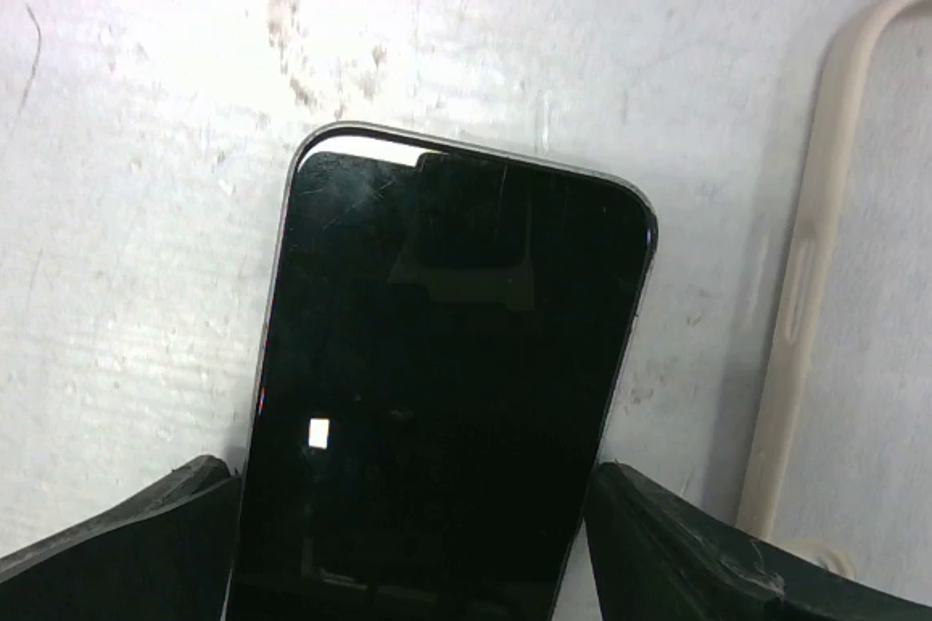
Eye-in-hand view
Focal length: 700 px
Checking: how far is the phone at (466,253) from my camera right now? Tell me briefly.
Close to 0.135 m.
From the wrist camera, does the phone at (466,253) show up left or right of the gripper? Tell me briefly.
Right for the phone at (466,253).
